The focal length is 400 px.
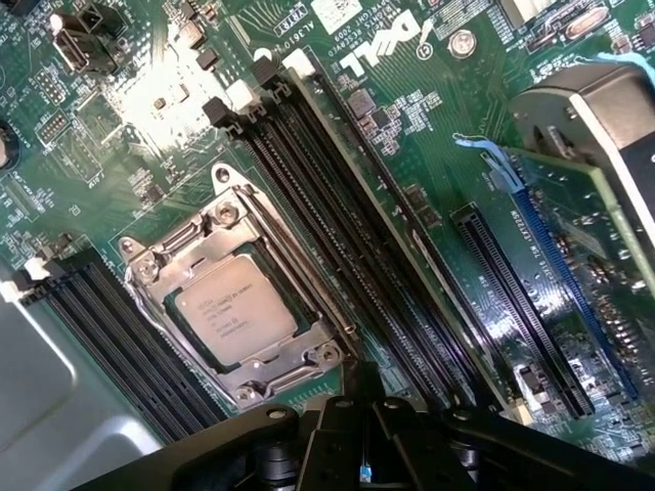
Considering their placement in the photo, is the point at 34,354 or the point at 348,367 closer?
the point at 348,367

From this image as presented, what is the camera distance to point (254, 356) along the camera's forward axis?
169mm

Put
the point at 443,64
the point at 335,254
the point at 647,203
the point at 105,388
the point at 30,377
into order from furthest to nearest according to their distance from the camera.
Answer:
the point at 105,388 > the point at 30,377 > the point at 335,254 > the point at 443,64 > the point at 647,203

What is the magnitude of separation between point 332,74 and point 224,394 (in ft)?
0.47

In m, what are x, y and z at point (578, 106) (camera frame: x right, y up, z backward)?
(0.043, 0.024, -0.067)

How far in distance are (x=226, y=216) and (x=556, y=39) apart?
12.3 cm

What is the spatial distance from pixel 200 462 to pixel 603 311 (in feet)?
0.36

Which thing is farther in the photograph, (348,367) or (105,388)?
(105,388)

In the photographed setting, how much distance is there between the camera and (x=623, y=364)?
132 millimetres

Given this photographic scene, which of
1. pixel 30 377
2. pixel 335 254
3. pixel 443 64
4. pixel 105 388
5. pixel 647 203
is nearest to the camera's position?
pixel 647 203

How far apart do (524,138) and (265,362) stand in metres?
0.13

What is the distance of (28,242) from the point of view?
0.18 meters

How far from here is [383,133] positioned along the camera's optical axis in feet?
0.45

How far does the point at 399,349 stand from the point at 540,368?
0.05 metres

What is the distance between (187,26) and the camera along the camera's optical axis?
0.14 m

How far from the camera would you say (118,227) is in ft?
0.56

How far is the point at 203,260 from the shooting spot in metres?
0.16

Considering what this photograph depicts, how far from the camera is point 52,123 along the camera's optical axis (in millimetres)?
161

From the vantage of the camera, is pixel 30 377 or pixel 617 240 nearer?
pixel 617 240

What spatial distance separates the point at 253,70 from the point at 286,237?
0.06 meters

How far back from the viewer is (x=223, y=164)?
151 millimetres

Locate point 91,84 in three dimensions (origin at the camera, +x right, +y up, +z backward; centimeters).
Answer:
(-9.0, 6.3, -15.2)

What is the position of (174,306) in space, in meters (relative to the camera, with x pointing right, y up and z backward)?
(-0.065, -0.024, -0.171)
